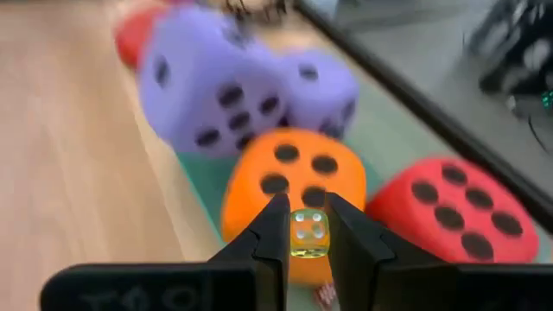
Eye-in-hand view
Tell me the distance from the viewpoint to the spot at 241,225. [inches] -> Approximately 6.0 in.
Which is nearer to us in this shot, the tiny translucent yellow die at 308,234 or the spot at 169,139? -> The tiny translucent yellow die at 308,234 is nearer.
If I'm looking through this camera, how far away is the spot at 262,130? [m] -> I'd say 0.197 m.
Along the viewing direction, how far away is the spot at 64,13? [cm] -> The spot at 64,13 sits about 40.2 cm away.
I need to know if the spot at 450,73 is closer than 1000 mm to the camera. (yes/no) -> No.
